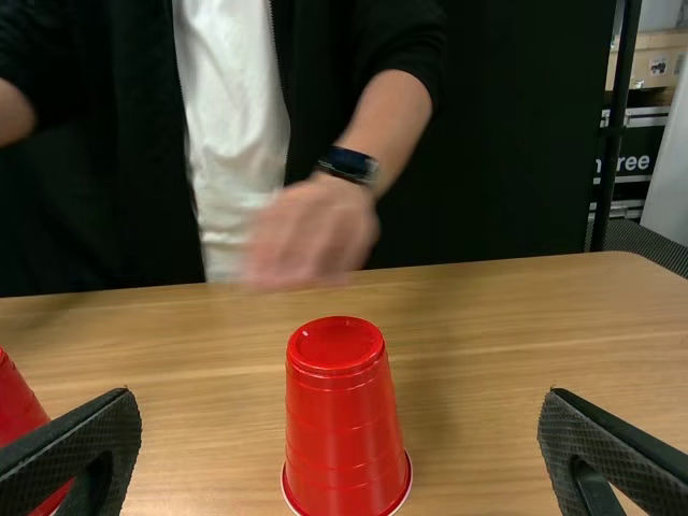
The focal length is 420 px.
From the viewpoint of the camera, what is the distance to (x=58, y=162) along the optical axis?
632mm

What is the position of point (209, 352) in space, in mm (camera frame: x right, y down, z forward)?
(-144, 104, 469)

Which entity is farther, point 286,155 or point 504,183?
point 504,183

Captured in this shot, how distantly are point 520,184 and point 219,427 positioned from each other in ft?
2.26

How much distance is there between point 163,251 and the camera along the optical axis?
661mm

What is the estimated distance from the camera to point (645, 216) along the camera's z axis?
81.68 inches

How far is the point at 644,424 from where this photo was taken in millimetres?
328

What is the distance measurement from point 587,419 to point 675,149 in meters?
2.42

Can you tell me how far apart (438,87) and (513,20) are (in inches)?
13.42

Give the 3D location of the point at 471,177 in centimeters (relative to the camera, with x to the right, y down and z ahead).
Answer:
(25.2, -15.4, 78.3)

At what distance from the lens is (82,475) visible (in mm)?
82

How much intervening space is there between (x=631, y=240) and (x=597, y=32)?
4.649 feet

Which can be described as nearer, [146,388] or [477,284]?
[146,388]

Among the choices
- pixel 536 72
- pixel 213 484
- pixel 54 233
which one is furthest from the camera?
pixel 536 72

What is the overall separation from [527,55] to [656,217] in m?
1.80

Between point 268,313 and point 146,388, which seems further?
point 268,313

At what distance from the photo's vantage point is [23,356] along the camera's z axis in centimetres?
49.0

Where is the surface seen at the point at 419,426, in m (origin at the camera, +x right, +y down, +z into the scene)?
(0.068, 0.138, 0.344)

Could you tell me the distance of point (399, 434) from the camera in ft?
0.91

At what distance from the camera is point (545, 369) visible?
0.40m

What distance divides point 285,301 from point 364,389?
34.4cm

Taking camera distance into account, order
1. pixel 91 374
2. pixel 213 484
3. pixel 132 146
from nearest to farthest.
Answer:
pixel 213 484 < pixel 91 374 < pixel 132 146

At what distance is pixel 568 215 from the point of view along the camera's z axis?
821mm
